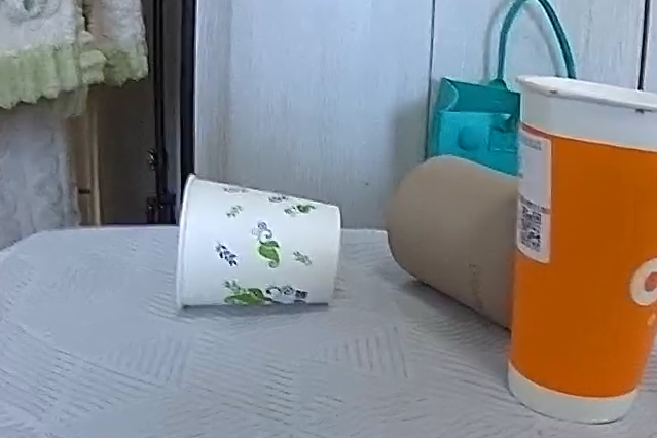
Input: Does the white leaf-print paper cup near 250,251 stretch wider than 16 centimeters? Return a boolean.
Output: false
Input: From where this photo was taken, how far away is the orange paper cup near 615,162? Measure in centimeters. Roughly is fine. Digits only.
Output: 26
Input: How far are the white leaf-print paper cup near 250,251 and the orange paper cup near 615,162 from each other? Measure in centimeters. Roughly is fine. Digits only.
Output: 18
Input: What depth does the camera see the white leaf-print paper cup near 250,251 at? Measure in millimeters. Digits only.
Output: 372
